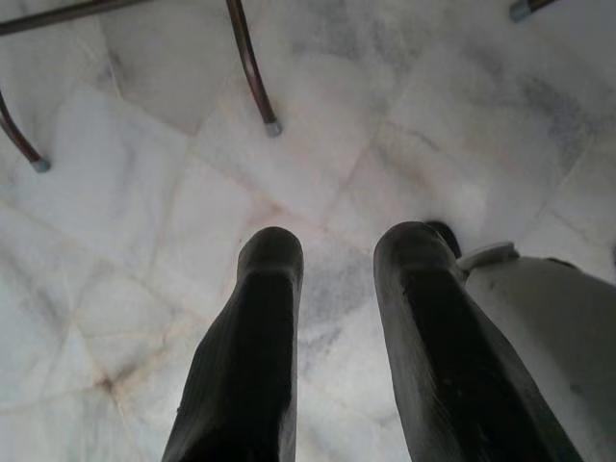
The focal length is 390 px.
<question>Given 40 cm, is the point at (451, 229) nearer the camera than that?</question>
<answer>No.</answer>
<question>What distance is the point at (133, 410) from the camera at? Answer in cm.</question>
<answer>71.8 cm from the camera.</answer>
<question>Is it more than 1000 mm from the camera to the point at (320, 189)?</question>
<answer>No.</answer>
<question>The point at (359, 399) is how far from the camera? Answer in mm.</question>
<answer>Somewhere near 641 mm.</answer>
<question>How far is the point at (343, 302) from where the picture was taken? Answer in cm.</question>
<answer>The point at (343, 302) sits about 62.8 cm away.</answer>
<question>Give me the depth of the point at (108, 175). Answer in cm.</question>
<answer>Somewhere near 68.6 cm.</answer>
